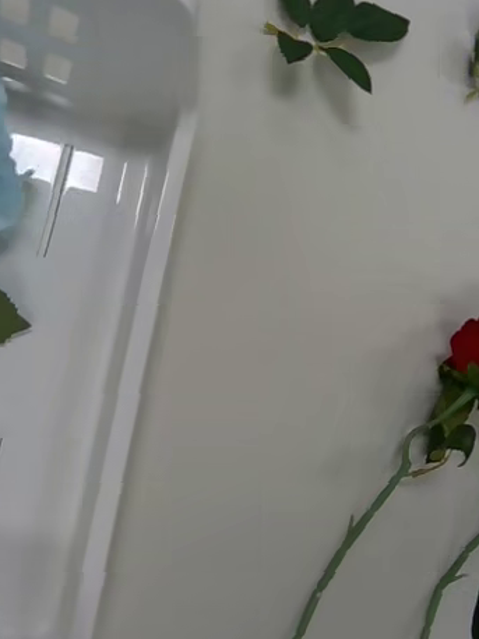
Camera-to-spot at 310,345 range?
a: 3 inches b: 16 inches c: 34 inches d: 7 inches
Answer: b
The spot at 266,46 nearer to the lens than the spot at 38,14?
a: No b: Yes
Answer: a
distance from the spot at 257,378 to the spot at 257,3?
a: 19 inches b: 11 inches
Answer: b
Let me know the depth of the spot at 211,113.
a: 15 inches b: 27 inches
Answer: a
